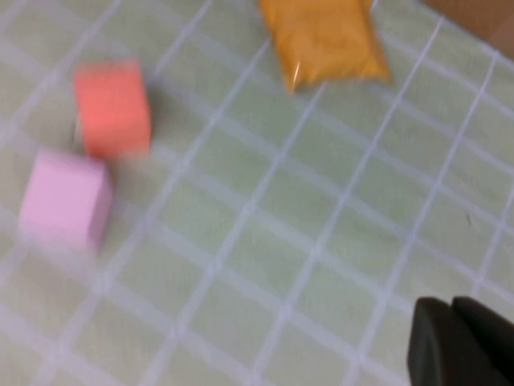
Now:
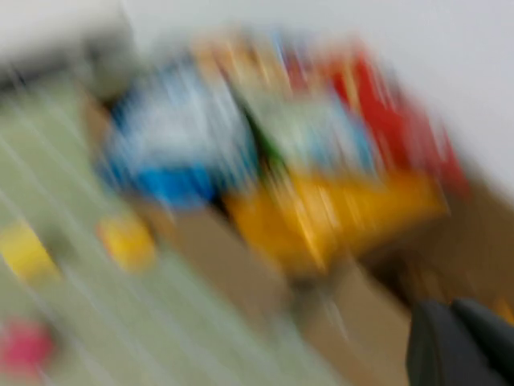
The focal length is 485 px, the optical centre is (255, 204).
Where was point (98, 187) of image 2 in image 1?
out of view
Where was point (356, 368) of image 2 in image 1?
out of view
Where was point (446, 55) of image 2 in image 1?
out of view
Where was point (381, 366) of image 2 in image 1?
out of view
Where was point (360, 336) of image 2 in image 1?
out of view
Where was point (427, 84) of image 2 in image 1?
out of view
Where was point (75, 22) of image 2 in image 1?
out of view
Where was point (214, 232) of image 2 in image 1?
out of view
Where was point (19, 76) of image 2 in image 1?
out of view
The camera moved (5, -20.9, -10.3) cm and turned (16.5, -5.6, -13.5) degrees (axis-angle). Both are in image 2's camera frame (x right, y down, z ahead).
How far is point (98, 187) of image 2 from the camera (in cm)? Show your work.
Match in image 1: out of view, so can't triangulate
Estimated depth: about 55.5 cm
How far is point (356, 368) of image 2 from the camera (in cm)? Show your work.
Match in image 1: out of view, so can't triangulate
Estimated depth: about 48.0 cm
